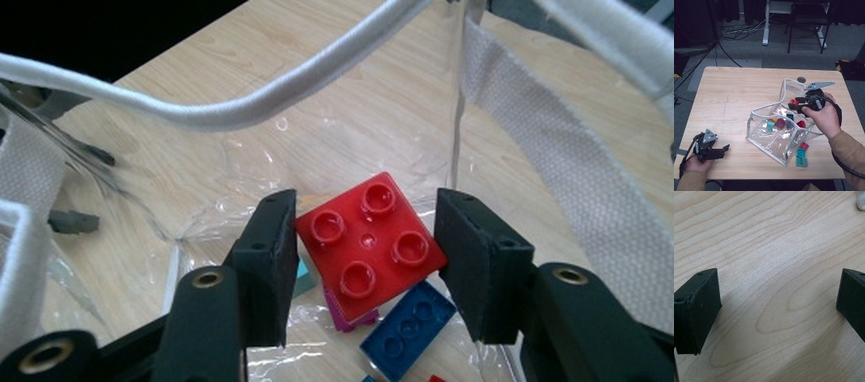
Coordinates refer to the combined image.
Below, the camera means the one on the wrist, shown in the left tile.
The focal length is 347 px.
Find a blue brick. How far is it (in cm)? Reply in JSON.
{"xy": [409, 323], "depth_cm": 22.8}
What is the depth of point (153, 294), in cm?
28.0
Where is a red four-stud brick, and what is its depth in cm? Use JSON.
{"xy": [366, 242], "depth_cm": 9.4}
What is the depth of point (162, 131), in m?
0.38
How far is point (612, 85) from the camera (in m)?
0.34
